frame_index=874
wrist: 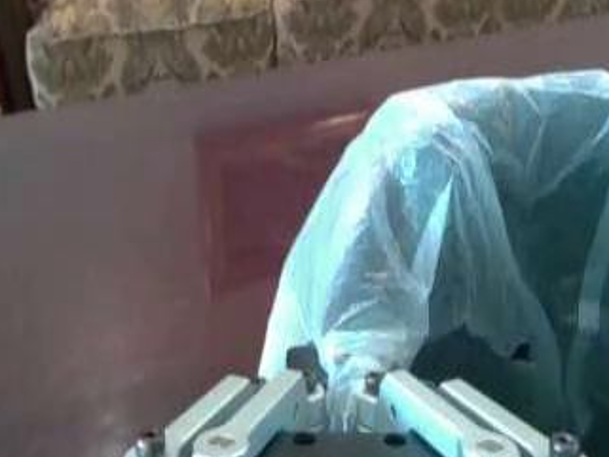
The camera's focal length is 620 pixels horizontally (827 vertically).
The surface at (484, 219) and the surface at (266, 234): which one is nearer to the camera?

The surface at (484, 219)

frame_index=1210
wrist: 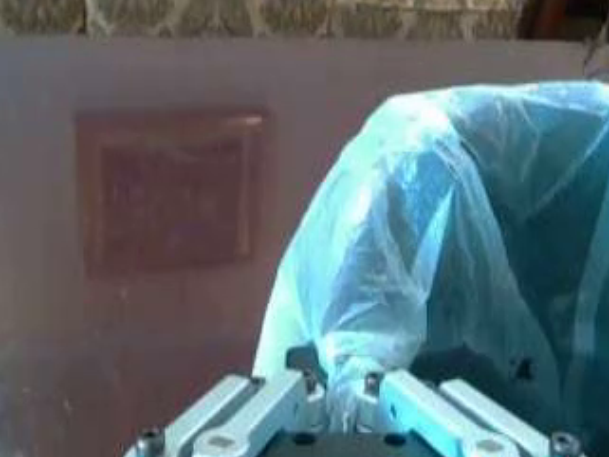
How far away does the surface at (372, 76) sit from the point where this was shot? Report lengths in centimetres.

Roughly 101.6 cm

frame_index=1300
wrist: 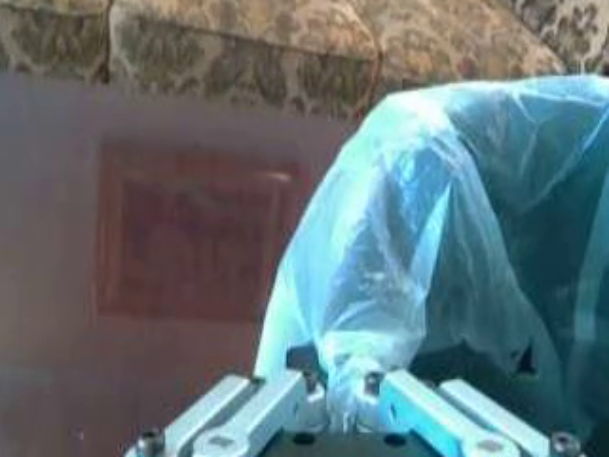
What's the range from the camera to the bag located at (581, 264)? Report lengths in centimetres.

Roughly 29.5 cm

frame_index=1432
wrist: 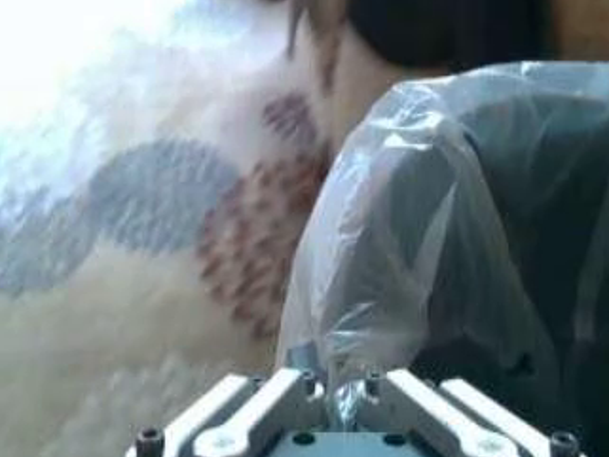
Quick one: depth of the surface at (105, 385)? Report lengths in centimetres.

Roughly 97.9 cm

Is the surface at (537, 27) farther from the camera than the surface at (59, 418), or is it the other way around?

The surface at (59, 418)

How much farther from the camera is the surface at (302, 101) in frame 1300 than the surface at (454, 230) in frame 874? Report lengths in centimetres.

101.3 cm

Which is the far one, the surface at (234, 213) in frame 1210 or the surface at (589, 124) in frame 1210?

The surface at (234, 213) in frame 1210

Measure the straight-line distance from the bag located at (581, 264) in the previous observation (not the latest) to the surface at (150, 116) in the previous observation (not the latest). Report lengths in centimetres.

Roughly 66.6 cm

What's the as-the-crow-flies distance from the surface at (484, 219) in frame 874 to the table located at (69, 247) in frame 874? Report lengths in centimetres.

Roughly 59.3 cm

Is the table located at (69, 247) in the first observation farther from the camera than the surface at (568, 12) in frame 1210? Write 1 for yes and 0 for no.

0

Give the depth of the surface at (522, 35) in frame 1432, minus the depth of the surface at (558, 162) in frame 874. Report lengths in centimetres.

53.6 cm

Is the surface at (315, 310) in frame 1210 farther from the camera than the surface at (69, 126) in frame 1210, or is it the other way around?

The surface at (69, 126) in frame 1210

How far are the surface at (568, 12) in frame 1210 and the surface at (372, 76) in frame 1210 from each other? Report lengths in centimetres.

Roughly 89.5 cm

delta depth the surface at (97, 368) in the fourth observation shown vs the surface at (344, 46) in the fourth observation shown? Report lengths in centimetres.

Roughly 20.4 cm

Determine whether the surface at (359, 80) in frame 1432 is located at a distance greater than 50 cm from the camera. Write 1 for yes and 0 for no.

1

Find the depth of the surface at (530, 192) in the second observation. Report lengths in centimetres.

Roughly 28.1 cm

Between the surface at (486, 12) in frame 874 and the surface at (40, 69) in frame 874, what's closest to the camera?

The surface at (40, 69) in frame 874

